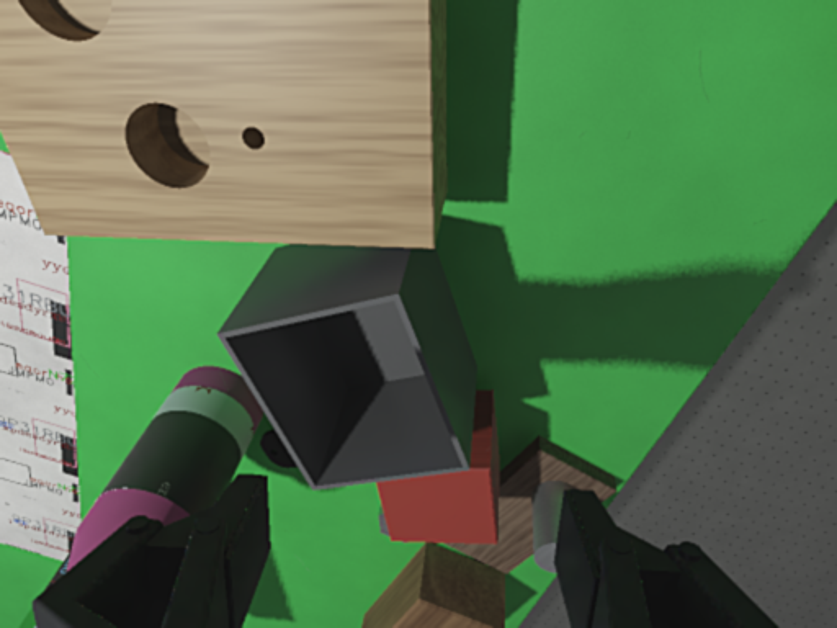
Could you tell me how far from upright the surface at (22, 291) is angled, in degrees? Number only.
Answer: 90
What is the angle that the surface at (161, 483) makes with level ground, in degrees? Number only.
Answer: 90
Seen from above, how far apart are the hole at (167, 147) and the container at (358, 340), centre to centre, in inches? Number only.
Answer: 3.9
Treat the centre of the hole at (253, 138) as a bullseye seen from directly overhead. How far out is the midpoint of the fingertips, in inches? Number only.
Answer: 3.7
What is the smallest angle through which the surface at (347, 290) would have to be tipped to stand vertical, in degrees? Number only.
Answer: 0
